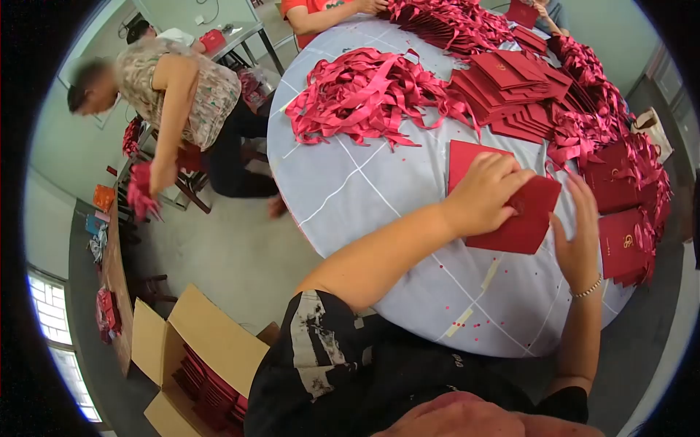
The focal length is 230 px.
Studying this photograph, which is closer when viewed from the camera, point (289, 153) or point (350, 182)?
point (350, 182)

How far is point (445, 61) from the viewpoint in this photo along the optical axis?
1.622 feet

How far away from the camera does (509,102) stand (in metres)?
0.352

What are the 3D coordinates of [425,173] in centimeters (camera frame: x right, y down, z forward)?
(10.2, -8.2, 39.4)

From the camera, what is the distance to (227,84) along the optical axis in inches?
23.31

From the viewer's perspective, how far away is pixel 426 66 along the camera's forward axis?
0.495 metres

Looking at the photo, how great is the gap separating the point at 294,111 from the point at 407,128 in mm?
260

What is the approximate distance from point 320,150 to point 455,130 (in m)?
0.282

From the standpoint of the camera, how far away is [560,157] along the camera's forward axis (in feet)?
1.151

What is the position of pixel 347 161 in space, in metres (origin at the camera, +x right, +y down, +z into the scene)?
(-0.043, -0.109, 0.418)

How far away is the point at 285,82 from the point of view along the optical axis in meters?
0.541

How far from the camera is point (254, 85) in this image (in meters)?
1.586

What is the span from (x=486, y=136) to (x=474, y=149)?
57 mm

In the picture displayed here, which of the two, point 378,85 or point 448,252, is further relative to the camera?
point 378,85

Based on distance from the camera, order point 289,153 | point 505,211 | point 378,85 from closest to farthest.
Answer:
point 505,211 → point 378,85 → point 289,153

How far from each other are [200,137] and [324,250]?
70.9 cm

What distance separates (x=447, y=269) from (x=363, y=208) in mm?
175

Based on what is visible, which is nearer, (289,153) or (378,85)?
(378,85)

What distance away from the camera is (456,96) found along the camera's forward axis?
16.33 inches

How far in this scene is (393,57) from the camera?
385 millimetres

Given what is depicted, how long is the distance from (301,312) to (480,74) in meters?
0.586

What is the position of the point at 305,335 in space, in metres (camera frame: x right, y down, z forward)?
(-0.070, 0.128, 0.215)

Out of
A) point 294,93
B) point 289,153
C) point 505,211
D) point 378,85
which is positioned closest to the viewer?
point 505,211
